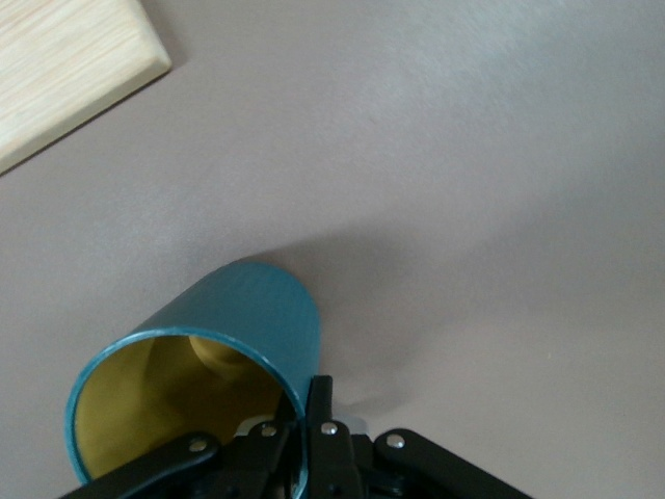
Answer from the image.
**What's the camera's distance to the point at (x=407, y=397)? In cm, please.**
22.3

**Camera-to-point at (x=444, y=320) range? In cm, please.**
21.3

**Farther one, the point at (x=18, y=190) or the point at (x=145, y=25)?**
point at (x=18, y=190)

**depth of the point at (x=193, y=128)
In cm, please.**
19.9

**how far away is the point at (x=52, y=72) from the camera in this shot
In cm, please.**
18.0

